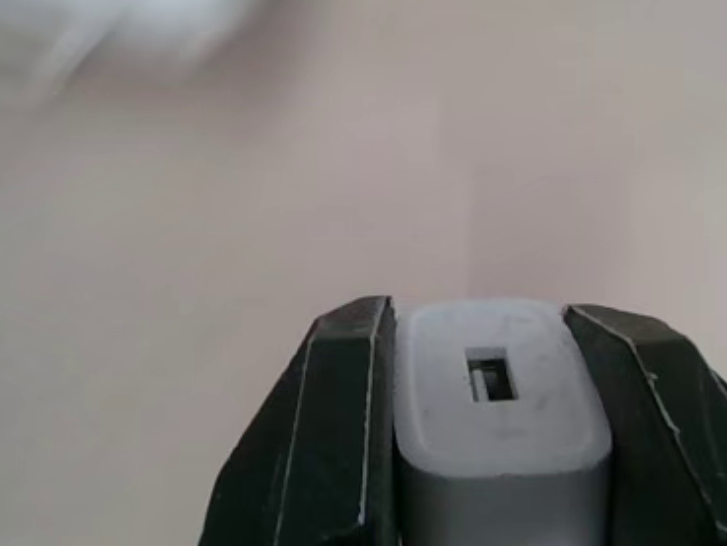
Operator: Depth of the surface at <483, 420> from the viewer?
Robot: Roughly 7.8cm.
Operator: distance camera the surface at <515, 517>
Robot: Roughly 7.4cm.
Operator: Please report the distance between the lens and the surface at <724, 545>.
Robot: Roughly 5.9cm.
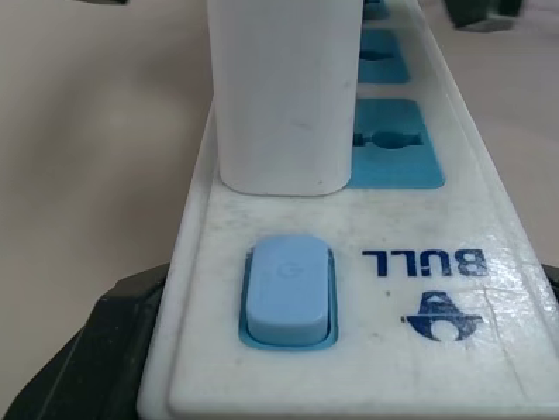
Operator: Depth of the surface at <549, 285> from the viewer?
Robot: Roughly 7.9cm.
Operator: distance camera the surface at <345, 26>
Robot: Roughly 7.9cm.
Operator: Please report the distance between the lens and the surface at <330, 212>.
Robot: Roughly 9.0cm.
